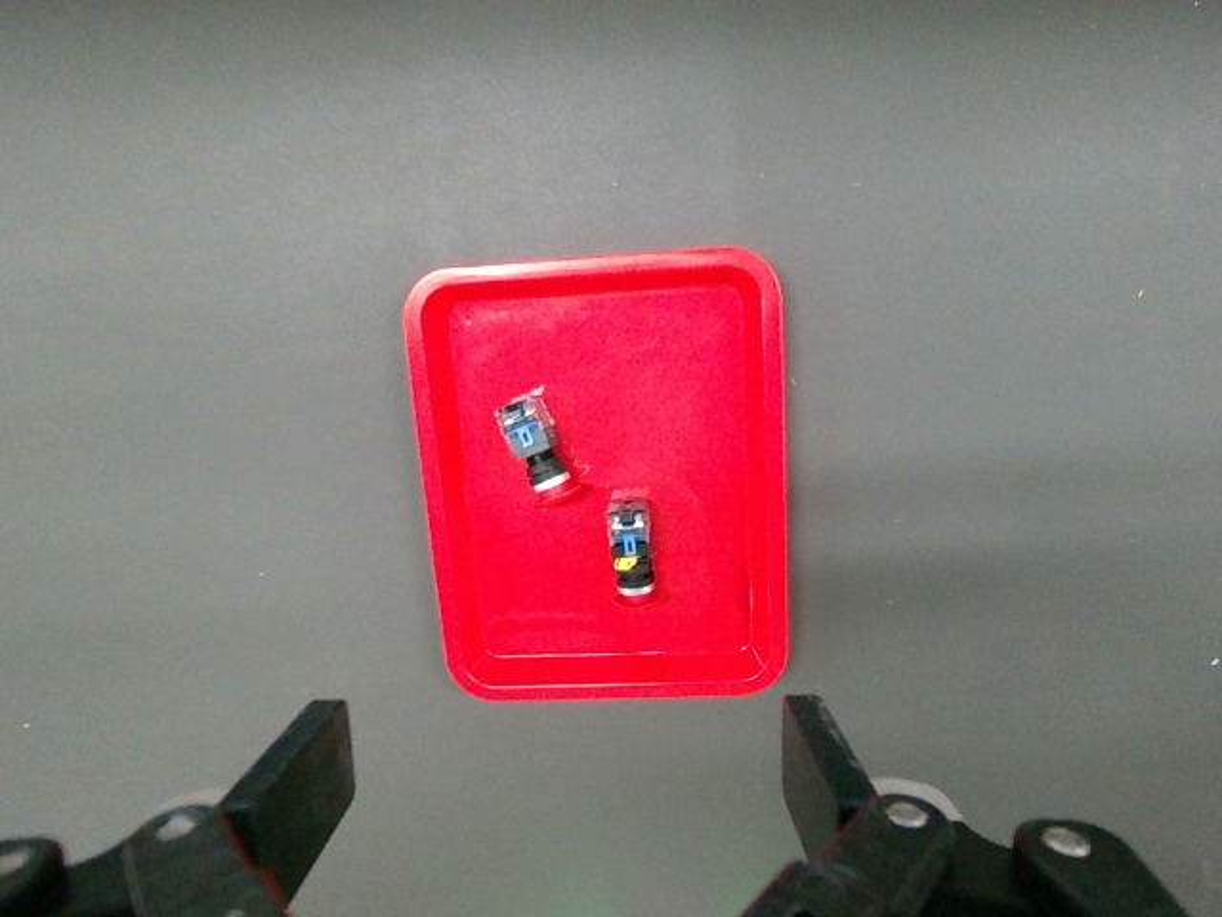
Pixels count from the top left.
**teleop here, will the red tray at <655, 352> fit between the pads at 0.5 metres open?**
Yes

